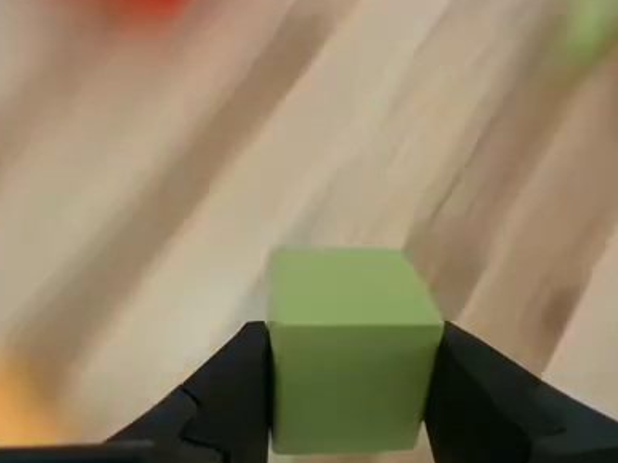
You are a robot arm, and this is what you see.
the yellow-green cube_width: 29 millimeters
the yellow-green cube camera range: 87 millimeters
